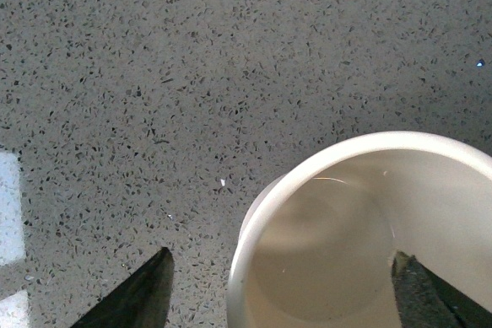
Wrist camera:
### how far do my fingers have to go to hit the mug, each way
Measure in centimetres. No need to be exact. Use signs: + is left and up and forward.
(-2, -7, 4)

